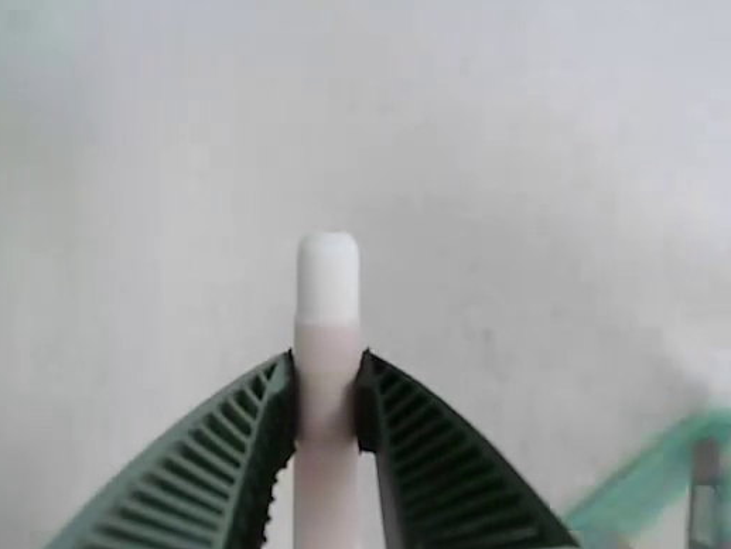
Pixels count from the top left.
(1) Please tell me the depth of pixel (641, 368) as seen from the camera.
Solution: About 290 millimetres from the camera.
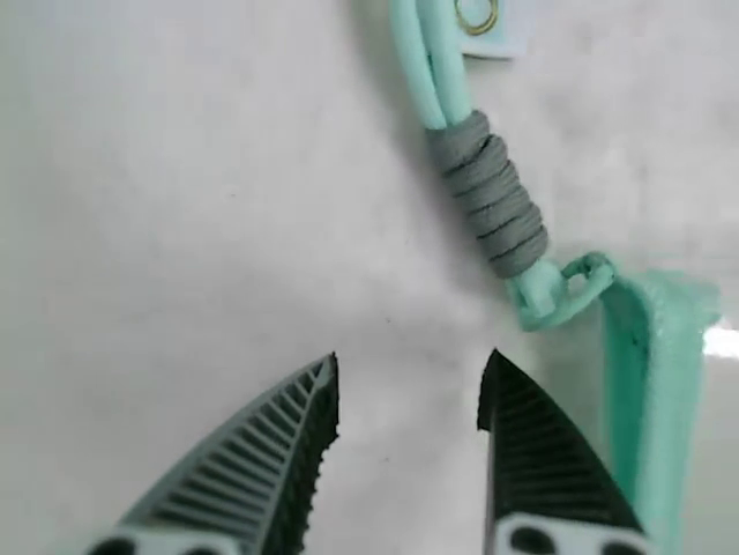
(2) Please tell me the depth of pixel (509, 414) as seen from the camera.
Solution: About 102 millimetres from the camera.
